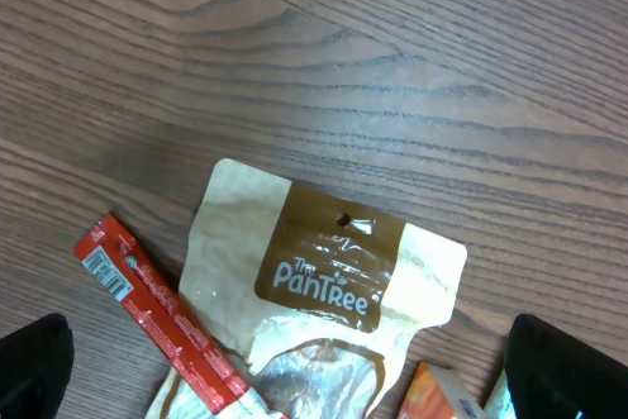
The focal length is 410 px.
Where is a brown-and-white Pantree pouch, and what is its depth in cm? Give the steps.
Pixel: (315, 281)
Edges: (186, 263), (410, 339)
Apparent size = √((410 - 186)² + (339 - 263)²) = 237 px
True size ≈ 13.5 cm
Depth = focal length · true size / apparent size = 410 · 13.5 / 237 = 23.4 cm
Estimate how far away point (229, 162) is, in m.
0.231
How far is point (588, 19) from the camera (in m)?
0.222
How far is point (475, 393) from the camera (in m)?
0.259
